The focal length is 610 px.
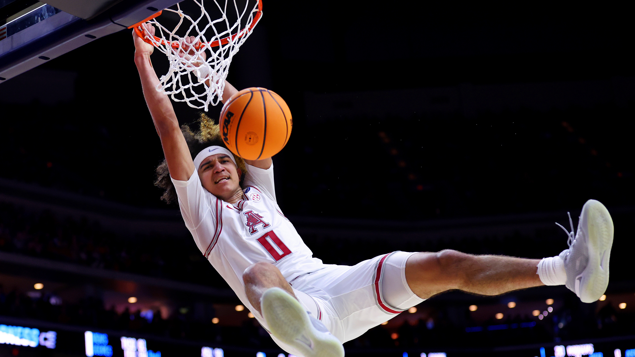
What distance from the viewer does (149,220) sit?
13984 millimetres

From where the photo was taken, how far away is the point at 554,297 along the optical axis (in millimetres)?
14375

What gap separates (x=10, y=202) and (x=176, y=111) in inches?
267

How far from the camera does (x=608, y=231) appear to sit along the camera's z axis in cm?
300

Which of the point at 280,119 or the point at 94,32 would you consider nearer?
the point at 94,32

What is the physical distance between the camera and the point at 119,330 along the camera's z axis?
10422 millimetres

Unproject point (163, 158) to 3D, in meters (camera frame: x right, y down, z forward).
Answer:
(-1.88, -0.24, 7.49)

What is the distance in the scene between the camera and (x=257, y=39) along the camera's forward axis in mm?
12062

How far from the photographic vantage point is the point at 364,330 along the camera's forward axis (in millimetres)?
3877

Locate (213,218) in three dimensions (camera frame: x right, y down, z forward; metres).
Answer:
(-0.66, 0.25, 3.91)

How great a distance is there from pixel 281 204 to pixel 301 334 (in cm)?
1158

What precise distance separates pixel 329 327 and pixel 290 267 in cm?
47

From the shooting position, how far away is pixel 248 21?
4387 mm

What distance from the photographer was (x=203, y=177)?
4.22 metres

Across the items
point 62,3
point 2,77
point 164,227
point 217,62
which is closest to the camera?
point 62,3

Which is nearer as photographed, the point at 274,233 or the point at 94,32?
the point at 94,32

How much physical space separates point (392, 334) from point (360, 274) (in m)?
12.8

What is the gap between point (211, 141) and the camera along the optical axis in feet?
15.5

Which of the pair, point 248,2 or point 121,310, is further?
point 121,310

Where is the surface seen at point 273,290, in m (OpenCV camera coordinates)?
(-0.20, 0.52, 2.83)

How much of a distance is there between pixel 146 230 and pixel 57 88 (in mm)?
4094

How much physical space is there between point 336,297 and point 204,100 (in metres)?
5.12

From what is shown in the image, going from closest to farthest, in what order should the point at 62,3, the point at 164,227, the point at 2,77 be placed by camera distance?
1. the point at 62,3
2. the point at 2,77
3. the point at 164,227
